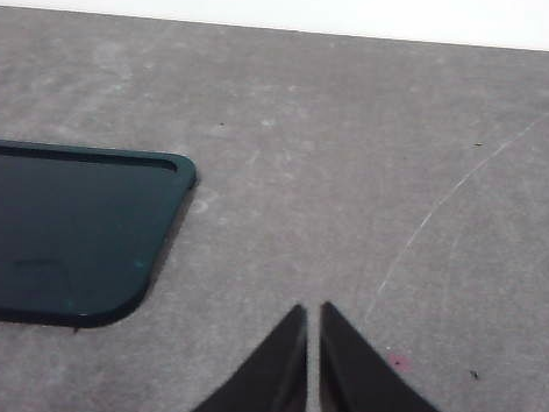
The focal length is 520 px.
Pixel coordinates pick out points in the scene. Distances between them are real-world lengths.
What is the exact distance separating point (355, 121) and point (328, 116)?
0.082 feet

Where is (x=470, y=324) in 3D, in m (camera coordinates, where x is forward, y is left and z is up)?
(0.275, -0.104, -0.063)

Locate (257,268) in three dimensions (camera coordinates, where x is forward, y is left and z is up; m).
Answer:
(0.306, 0.010, -0.036)

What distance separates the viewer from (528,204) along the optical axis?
371mm

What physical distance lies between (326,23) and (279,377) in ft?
2.087

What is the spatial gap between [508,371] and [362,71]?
1.309ft

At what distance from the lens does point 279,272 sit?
0.303 m

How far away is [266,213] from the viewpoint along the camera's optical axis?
35.1cm

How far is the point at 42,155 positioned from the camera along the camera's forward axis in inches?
15.56

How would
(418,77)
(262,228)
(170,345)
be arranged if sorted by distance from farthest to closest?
(418,77)
(262,228)
(170,345)

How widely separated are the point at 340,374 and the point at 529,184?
0.358 m

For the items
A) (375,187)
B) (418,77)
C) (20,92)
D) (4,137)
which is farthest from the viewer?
(418,77)

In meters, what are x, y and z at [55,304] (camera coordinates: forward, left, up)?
(0.273, 0.109, -0.049)

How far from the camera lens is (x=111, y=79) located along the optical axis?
1.709 feet

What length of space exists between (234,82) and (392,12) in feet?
0.822

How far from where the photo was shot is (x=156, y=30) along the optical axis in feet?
2.130

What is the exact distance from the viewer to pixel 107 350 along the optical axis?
0.841ft

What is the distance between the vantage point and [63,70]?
1.754ft

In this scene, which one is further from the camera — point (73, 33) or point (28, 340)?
point (73, 33)

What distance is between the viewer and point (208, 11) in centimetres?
67.1

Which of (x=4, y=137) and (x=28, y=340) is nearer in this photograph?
(x=28, y=340)

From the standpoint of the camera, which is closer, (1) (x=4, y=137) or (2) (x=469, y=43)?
(1) (x=4, y=137)

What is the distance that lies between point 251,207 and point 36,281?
13.4cm
